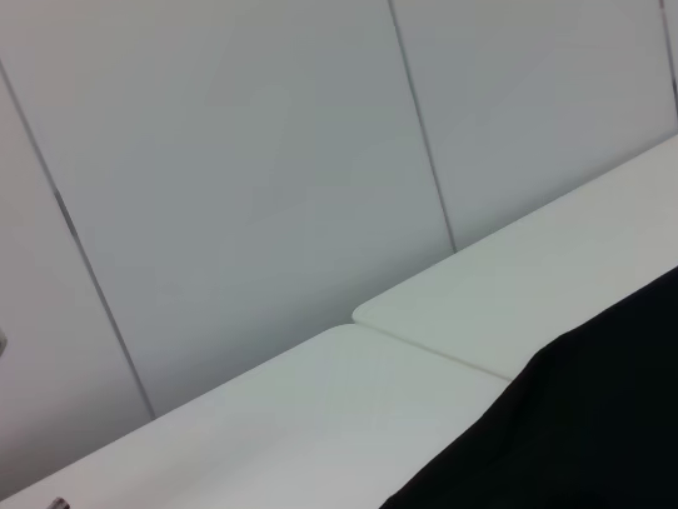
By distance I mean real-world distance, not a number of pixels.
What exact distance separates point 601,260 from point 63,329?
0.526m

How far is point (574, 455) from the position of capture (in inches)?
18.94

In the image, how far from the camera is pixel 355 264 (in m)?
0.860

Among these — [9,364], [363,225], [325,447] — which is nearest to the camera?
[325,447]

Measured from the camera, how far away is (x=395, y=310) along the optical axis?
78.6 cm

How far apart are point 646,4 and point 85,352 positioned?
789 mm

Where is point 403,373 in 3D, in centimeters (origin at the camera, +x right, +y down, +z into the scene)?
(5.6, 10.3, 65.6)

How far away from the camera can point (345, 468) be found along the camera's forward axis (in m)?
0.550

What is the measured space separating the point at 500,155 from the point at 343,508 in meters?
0.538

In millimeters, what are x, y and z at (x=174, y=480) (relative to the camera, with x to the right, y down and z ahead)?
(-131, 180, 604)

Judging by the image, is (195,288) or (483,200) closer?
(195,288)

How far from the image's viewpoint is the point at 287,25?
769 millimetres

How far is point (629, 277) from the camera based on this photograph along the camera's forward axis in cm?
69.9

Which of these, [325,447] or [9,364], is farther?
[9,364]

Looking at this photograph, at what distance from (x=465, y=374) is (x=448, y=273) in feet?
0.742

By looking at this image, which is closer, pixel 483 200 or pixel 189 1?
pixel 189 1

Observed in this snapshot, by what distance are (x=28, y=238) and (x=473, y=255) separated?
18.47 inches

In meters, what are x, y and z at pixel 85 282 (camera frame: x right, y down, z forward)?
(-0.245, 0.027, 0.733)

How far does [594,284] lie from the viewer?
2.316 ft

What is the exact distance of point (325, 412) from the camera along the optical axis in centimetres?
63.2

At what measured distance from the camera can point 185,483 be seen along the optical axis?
1.951 ft

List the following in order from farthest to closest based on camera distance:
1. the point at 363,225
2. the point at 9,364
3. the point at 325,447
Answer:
the point at 363,225, the point at 9,364, the point at 325,447

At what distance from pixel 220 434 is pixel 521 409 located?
10.17 inches
